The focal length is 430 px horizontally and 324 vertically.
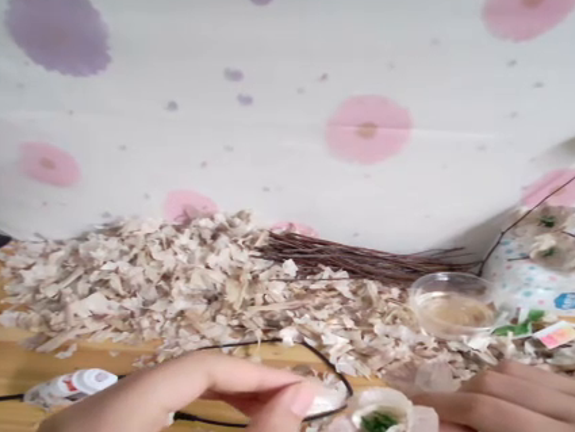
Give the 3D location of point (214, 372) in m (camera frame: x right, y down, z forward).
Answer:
(-0.023, 0.065, 0.124)

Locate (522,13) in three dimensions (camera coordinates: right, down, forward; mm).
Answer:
(197, -215, 410)

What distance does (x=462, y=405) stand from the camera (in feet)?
0.494

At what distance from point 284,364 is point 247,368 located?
1.088 ft

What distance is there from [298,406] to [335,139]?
425 mm

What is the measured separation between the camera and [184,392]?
115 mm

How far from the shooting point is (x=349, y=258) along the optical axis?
1.825ft

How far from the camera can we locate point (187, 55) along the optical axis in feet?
1.508

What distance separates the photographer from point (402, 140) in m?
0.498

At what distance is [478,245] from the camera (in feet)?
1.939

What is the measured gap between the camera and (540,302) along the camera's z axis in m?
0.496

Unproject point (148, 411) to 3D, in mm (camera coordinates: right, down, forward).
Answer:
(-38, 70, 105)

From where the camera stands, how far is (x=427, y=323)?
463 mm

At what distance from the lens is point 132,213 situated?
59.6 centimetres

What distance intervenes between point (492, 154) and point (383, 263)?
210 mm
